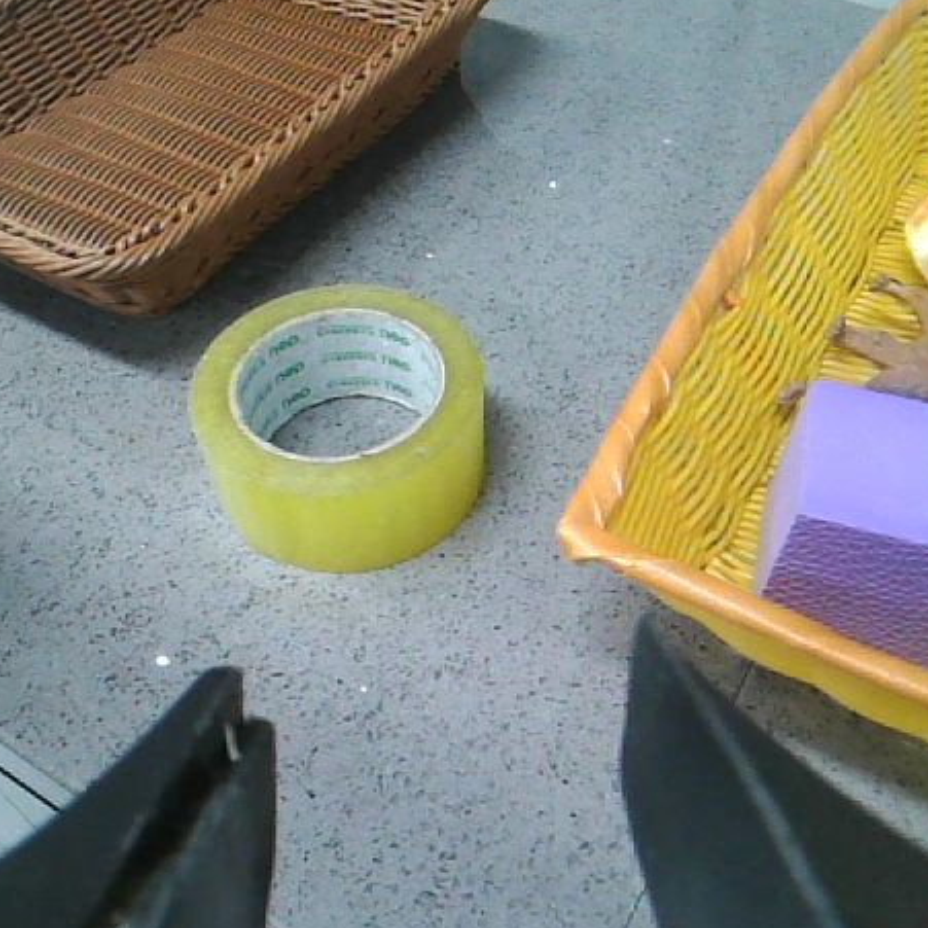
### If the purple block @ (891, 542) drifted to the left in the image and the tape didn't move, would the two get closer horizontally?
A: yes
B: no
A: yes

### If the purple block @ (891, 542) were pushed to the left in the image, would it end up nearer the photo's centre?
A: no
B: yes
B: yes

